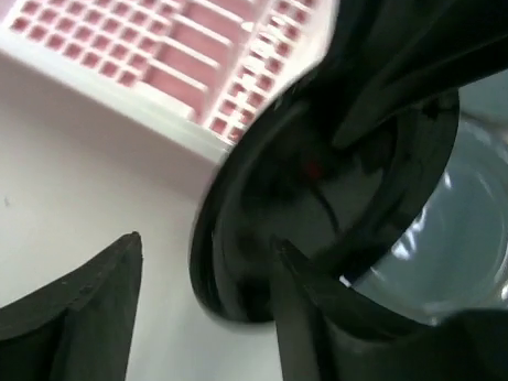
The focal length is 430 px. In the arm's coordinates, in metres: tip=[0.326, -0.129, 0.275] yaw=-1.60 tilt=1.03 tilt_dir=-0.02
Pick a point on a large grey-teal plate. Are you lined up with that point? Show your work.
Large grey-teal plate: at (476, 248)
Where the gripper would land if it went straight down: (206, 247)
Gap right in the image: about 0.243 m
Gap up in the image: about 0.006 m
Image right, in the arm's axes = (cos(yaw), sin(yaw)) = (cos(-1.60), sin(-1.60)) = (-0.029, -1.000)
Image up, in the arm's axes = (-sin(yaw), cos(yaw)) = (1.000, -0.029)
Move = gap right * image right + gap up * image up = 0.243 * (-0.029, -1.000) + 0.006 * (1.000, -0.029) = (-0.001, -0.243) m
Target = tip + move = (0.326, -0.129) + (-0.001, -0.243) = (0.325, -0.372) m
Distance to move = sqrt((-0.001)^2 + (-0.243)^2) = 0.243 m
Lined up (within 0.02 m)? 0.243 >= 0.02, so no
